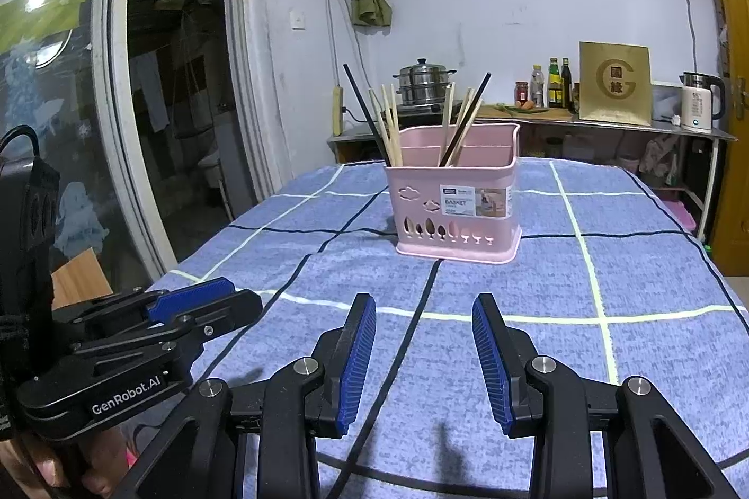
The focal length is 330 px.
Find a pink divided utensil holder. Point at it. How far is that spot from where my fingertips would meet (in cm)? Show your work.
Where the fingertips would meet: at (424, 311), depth ~ 12.9 cm
Pink divided utensil holder: at (475, 228), depth ~ 35.2 cm
Forward = object depth - fingertip depth = 35.2 - 12.9 = 22.3 cm
Right of the fingertips ~ 5.7 cm
Down from the fingertips ~ -3.0 cm
Straight-line distance = sqrt(forward**2 + right**2 + down**2) = sqrt(22.3**2 + 5.7**2 + (-3.0)**2) = 23.2 cm
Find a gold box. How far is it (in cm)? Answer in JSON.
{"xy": [616, 91], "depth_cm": 99.8}
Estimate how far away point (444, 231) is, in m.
0.370
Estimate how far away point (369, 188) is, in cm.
64.0
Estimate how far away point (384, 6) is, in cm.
153.9
